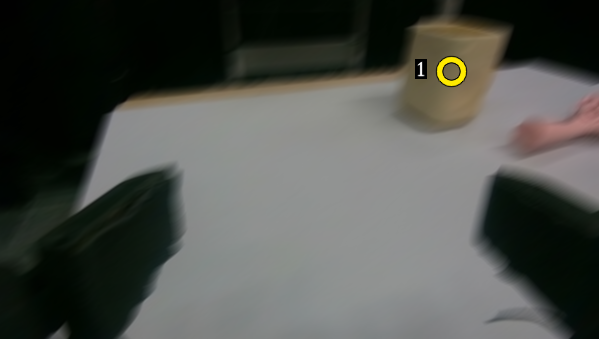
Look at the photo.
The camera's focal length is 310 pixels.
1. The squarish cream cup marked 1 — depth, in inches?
13.2 inches.
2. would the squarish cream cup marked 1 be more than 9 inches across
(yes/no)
No.
